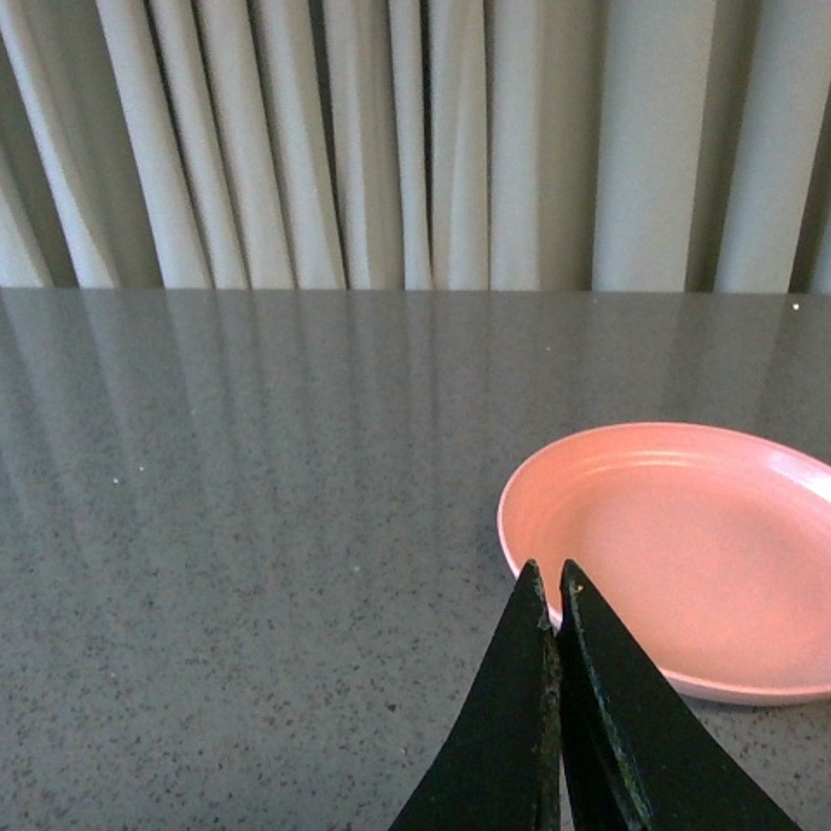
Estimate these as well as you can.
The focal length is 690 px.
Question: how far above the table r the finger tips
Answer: 6.3in

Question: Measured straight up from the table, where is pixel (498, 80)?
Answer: 8.0in

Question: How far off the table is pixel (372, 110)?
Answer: 7.0in

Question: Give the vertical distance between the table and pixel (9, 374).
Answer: 0.0in

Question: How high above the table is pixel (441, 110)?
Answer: 7.0in

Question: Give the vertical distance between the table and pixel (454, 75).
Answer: 8.1in

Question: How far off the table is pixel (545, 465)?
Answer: 1.0in

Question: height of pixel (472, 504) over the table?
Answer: 0.0in

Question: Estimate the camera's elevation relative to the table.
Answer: 9.0in

